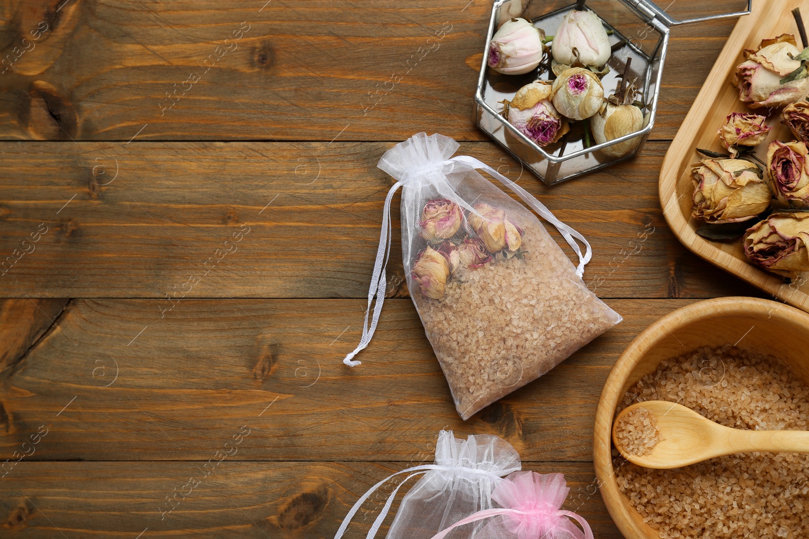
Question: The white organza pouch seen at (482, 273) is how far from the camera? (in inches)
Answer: About 14.0 in from the camera.

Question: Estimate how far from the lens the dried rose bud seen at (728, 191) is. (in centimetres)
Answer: That's 34.0 cm.

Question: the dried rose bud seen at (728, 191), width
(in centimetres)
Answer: Just about 3.1 cm.

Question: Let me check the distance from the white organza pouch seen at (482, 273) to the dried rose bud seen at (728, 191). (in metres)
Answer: It comes to 0.125 m.

